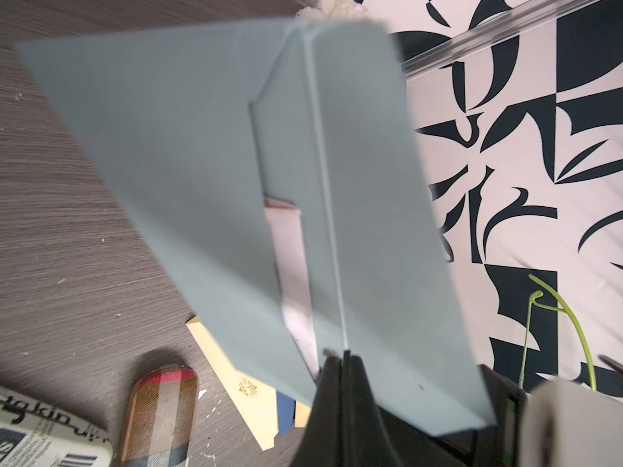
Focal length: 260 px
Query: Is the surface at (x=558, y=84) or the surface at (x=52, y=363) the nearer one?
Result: the surface at (x=52, y=363)
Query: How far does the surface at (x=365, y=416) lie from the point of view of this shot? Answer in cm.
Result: ~6.6 centimetres
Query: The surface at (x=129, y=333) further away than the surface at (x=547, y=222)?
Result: no
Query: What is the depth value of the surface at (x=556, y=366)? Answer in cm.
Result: ~49.8 centimetres
